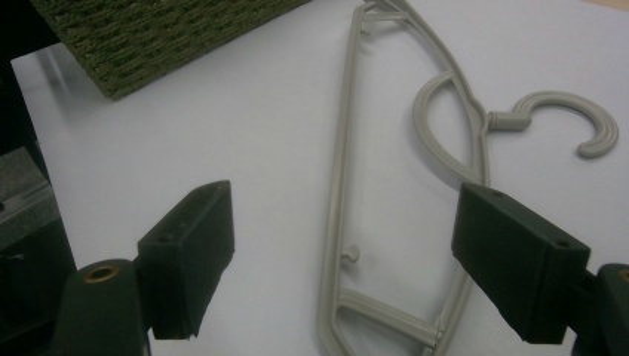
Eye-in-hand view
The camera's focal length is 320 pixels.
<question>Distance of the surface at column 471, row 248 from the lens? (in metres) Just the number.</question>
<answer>0.091</answer>
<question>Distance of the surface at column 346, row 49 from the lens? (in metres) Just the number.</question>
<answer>0.323</answer>
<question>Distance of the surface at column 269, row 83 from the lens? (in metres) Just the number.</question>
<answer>0.305</answer>
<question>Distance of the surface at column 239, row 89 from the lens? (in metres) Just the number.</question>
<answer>0.305</answer>
